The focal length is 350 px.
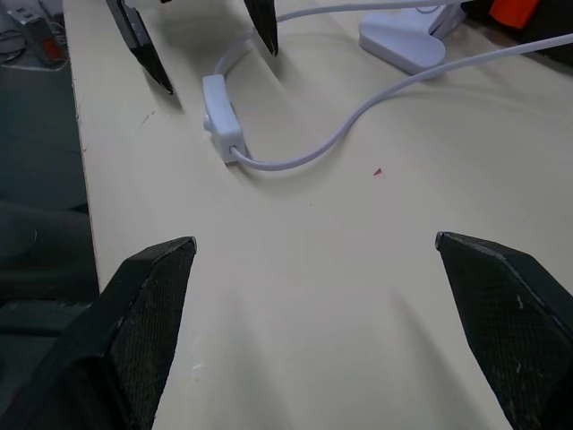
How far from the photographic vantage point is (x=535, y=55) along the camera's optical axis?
28.8 cm

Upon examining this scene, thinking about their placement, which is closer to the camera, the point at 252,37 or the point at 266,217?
the point at 266,217

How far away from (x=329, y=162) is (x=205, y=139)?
0.263 feet

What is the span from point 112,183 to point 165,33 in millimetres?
147

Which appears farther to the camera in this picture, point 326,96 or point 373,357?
point 326,96

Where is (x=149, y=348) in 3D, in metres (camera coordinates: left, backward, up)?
(0.026, -0.070, -0.027)

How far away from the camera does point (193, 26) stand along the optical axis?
11.31 inches

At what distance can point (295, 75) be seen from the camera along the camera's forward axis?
0.855 ft

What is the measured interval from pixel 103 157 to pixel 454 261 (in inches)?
8.06

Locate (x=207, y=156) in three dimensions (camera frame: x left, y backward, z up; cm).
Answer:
(4.6, -21.8, 3.6)

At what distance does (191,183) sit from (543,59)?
298 mm

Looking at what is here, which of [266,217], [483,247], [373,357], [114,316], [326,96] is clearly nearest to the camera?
[114,316]

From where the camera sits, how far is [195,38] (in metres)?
0.28

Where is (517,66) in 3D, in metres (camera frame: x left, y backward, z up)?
(-0.188, -0.278, 0.118)

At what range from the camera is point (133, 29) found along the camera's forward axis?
8.40 inches

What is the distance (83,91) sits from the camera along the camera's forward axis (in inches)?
9.67

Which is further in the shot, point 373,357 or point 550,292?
point 373,357

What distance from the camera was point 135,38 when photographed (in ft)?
0.70

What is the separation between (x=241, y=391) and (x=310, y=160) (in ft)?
0.43

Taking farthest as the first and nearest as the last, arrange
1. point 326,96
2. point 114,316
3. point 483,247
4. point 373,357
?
point 326,96, point 373,357, point 483,247, point 114,316

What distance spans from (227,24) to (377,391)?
0.28 m

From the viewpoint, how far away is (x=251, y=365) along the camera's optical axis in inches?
6.03

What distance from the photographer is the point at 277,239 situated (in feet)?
0.62
